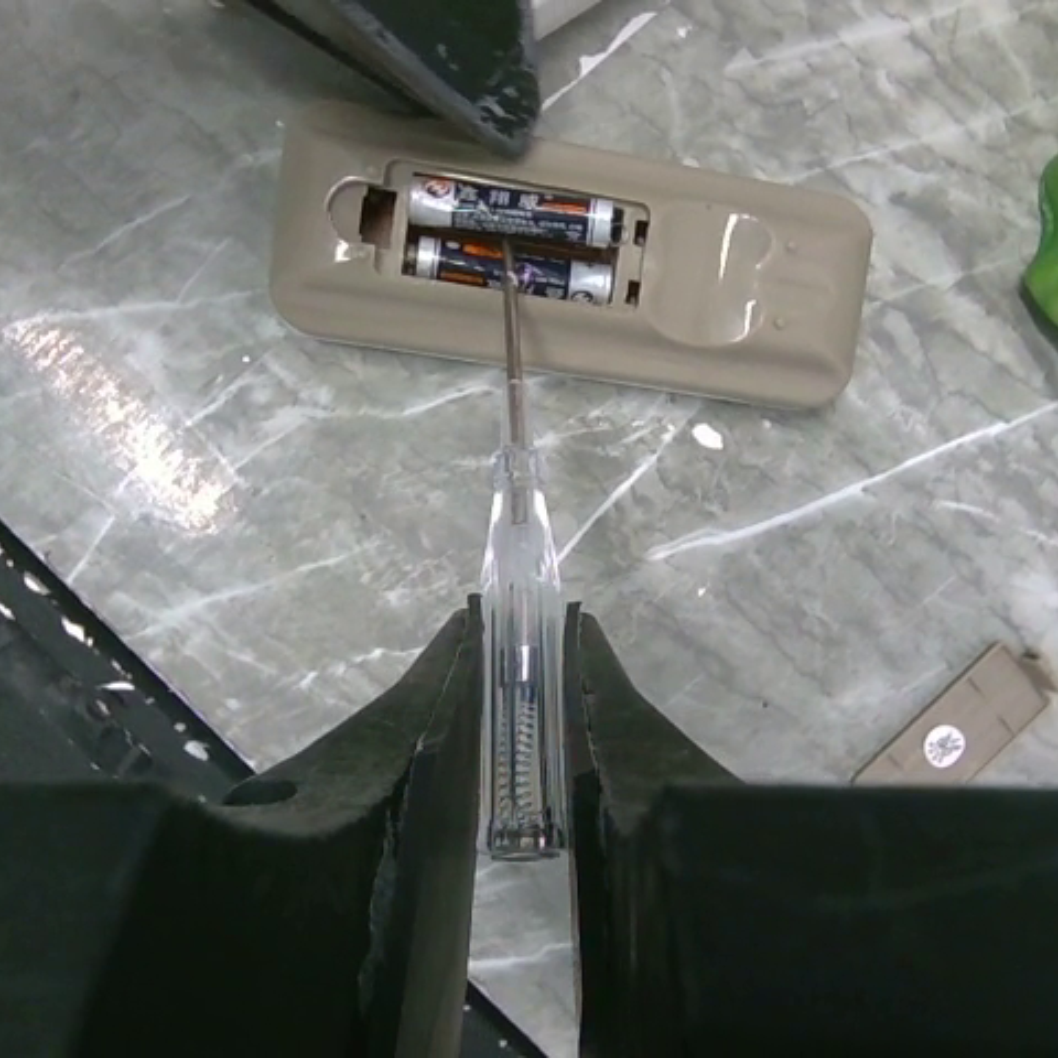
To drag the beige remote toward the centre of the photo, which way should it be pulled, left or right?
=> left
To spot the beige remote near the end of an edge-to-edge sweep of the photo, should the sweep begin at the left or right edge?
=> left
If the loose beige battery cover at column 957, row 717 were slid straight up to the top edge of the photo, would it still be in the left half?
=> no
